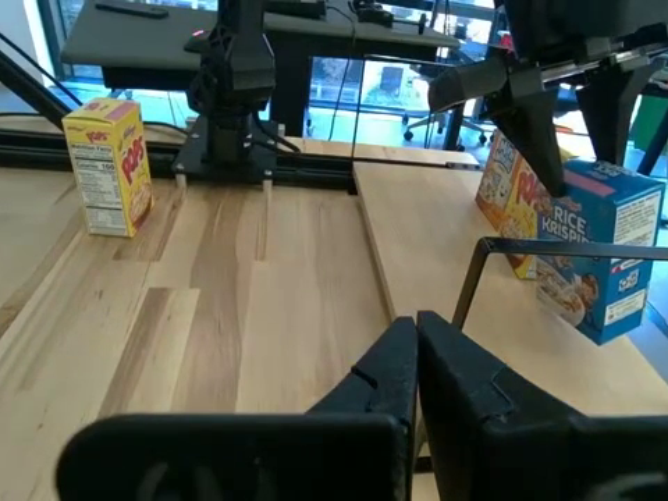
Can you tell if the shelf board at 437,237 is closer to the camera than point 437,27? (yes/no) yes
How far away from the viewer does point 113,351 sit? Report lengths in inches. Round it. 14 in
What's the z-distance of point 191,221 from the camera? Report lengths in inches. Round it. 21 in
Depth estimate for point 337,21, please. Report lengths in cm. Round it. 96 cm
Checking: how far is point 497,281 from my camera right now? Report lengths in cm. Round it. 41 cm
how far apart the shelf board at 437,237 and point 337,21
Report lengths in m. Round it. 0.69 m
